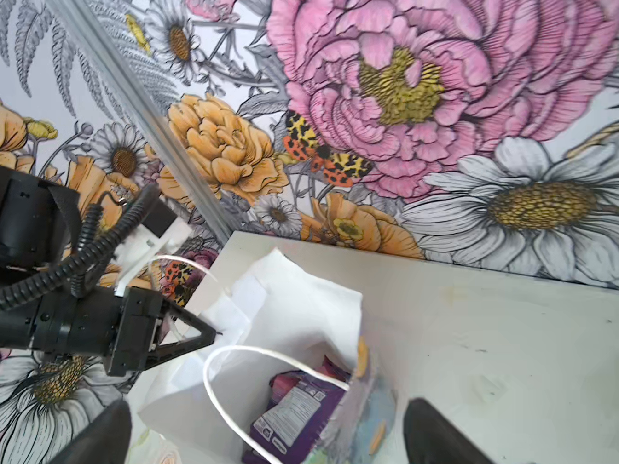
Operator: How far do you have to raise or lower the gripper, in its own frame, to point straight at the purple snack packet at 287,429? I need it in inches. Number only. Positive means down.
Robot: 11.0
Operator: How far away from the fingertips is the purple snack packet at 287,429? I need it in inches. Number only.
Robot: 13.1
